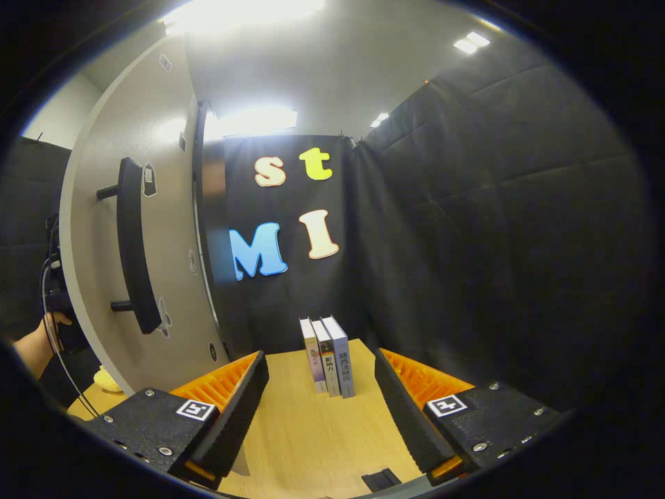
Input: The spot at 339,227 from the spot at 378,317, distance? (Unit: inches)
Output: approx. 24.3 in
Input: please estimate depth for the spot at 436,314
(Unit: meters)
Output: approx. 0.812 m
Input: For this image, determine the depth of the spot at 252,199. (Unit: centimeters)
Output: approx. 119.3 cm
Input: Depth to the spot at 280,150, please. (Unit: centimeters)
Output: approx. 132.1 cm
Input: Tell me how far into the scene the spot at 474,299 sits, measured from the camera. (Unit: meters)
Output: approx. 0.643 m
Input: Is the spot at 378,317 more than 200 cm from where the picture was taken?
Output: no
